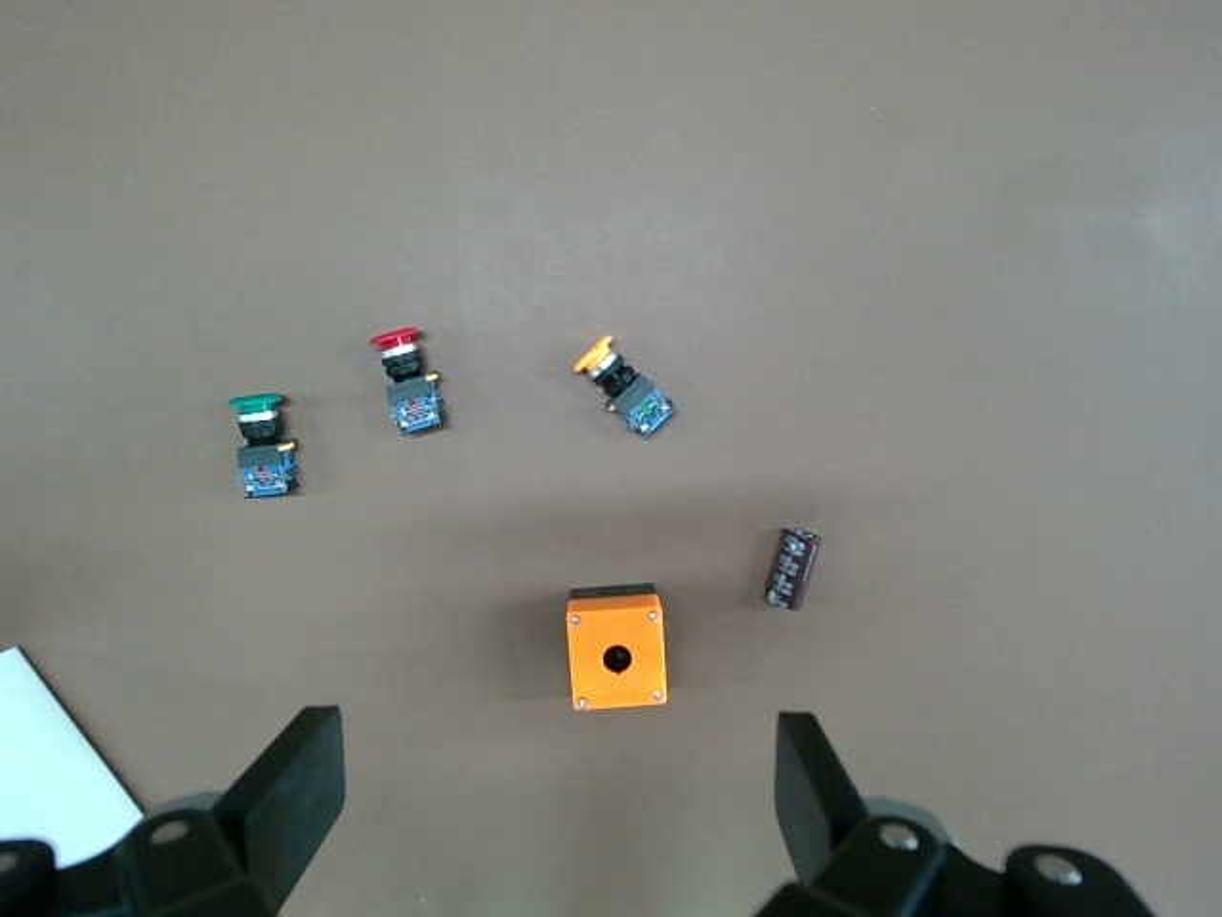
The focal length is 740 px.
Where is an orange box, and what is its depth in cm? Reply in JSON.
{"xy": [617, 625], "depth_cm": 55.8}
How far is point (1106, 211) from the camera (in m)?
0.584
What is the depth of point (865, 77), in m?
0.565
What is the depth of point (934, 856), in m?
0.101
